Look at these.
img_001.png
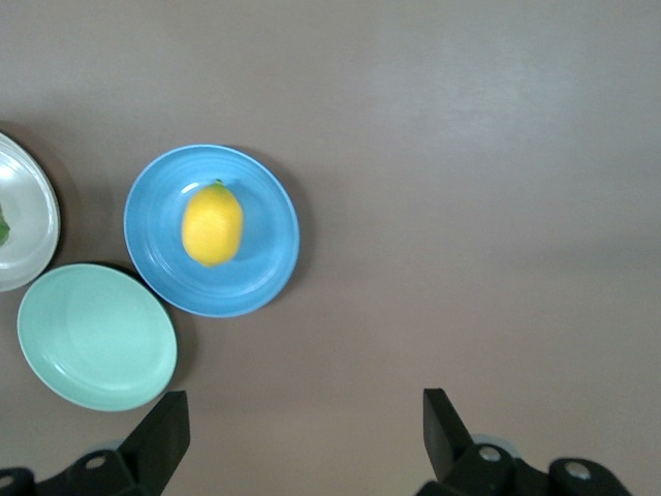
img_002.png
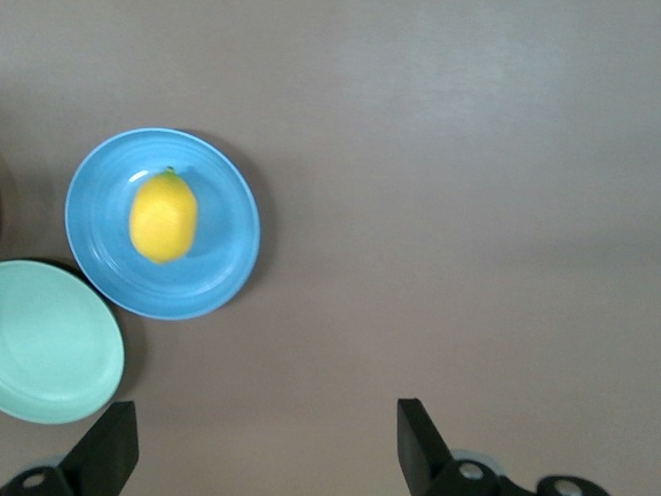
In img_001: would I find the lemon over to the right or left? left
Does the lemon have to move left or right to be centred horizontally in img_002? right
